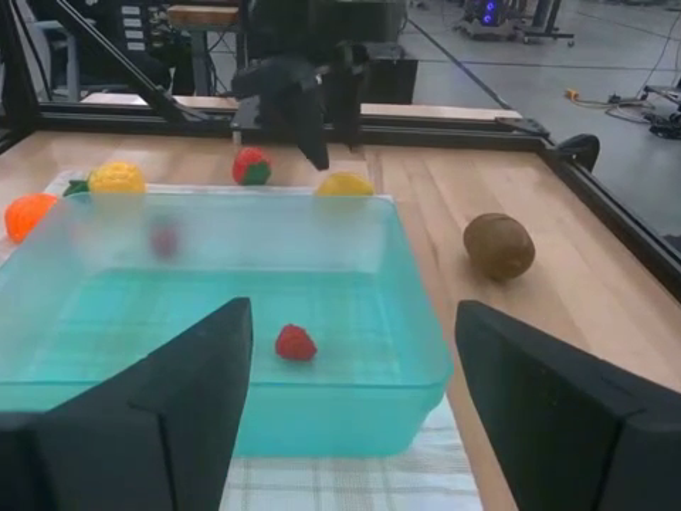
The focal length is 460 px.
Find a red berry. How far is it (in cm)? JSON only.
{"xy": [295, 347], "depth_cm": 29.9}
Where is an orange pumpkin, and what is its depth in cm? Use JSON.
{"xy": [30, 206], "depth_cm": 39.5}
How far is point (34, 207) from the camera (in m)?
0.395
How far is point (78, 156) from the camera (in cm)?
58.6
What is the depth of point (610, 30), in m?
4.964
